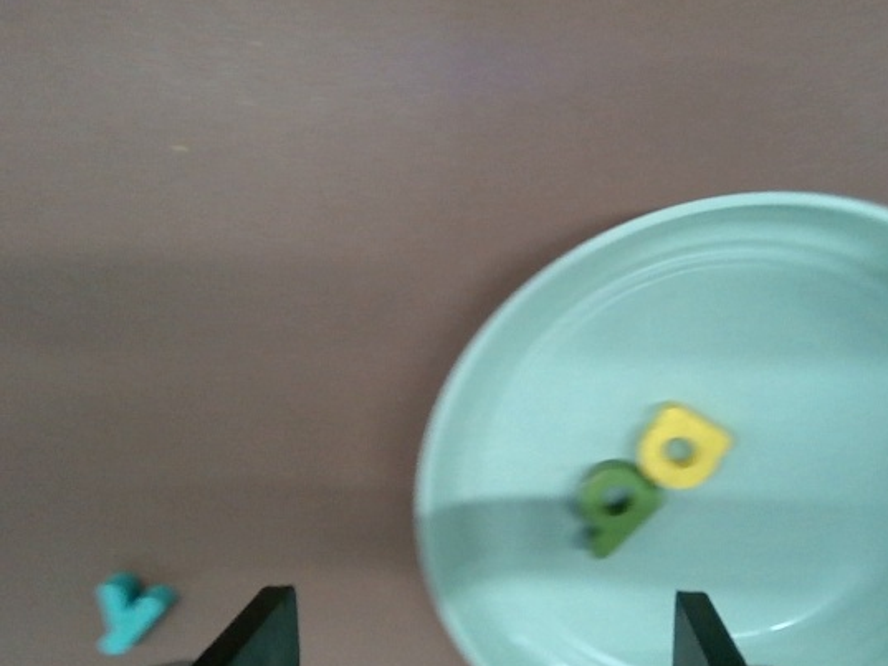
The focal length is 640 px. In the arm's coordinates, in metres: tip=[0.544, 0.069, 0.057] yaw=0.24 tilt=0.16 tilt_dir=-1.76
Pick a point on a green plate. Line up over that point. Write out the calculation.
Green plate: at (868, 539)
Spot straight below the gripper: (510, 507)
Error right in the image ~ 0.122 m
Error up in the image ~ -0.013 m
Image right, in the arm's axes = (cos(yaw), sin(yaw)) = (cos(0.24), sin(0.24)) = (0.971, 0.238)
Image up, in the arm's axes = (-sin(yaw), cos(yaw)) = (-0.238, 0.971)
Move = error right * image right + error up * image up = 0.122 * (0.971, 0.238) + (-0.013) * (-0.238, 0.971) = (0.122, 0.016) m
Goal = tip + move = (0.544, 0.069) + (0.122, 0.016) = (0.666, 0.085) m
Length of the move = sqrt(0.122**2 + 0.016**2) = 0.123 m
Lined up before moving (within 0.02 m)? 0.123 >= 0.02, so no
